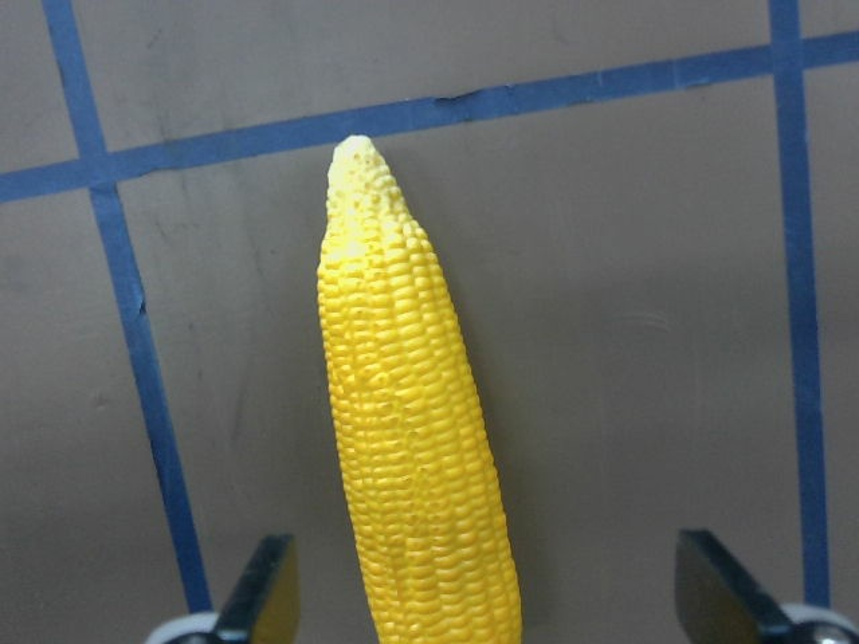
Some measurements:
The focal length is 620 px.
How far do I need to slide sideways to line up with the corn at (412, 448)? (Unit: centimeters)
left 1.9 centimeters

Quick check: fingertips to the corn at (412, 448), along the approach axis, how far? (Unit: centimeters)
approx. 2.7 centimeters

